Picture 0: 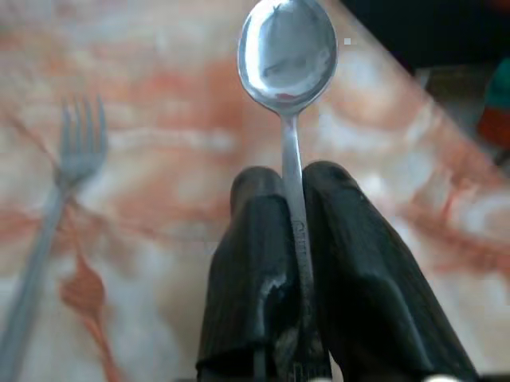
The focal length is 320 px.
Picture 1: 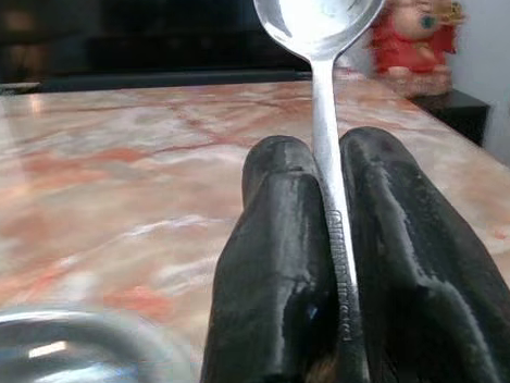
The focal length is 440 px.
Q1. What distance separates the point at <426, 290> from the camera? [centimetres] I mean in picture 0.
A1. 6.2

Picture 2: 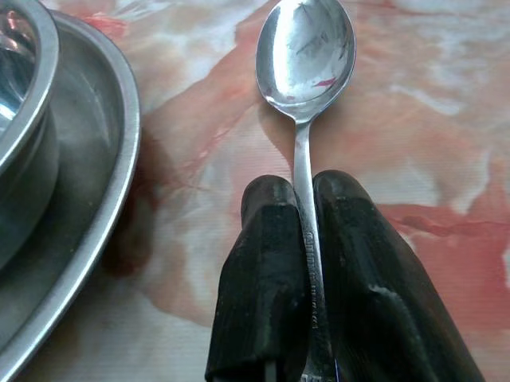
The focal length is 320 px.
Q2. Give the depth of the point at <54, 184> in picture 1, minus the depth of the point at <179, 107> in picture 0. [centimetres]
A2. 25.3

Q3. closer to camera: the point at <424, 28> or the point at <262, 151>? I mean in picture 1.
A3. point at <262, 151>

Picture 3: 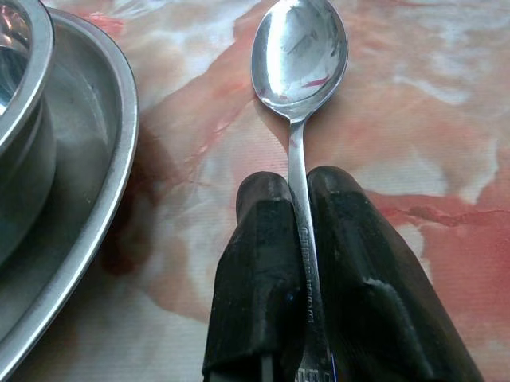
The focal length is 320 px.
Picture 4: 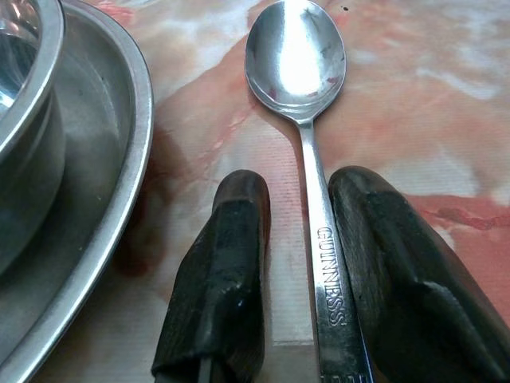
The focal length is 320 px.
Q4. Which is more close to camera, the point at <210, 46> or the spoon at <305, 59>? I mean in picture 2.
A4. spoon at <305, 59>

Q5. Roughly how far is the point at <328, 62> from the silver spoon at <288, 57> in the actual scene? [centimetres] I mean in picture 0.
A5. 1.5

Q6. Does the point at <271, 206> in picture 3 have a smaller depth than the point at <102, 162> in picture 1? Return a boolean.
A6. True

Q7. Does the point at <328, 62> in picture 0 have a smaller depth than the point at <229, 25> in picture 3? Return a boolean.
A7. True

